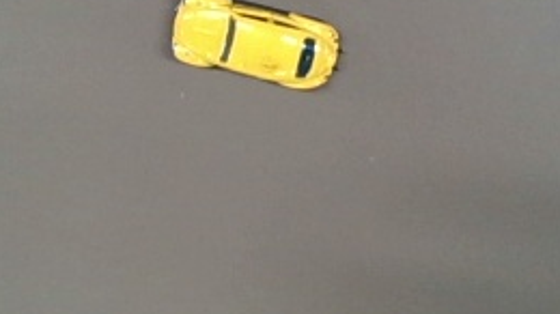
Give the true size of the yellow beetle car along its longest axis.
10.4 cm.
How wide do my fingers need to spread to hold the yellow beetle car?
4.4 cm.
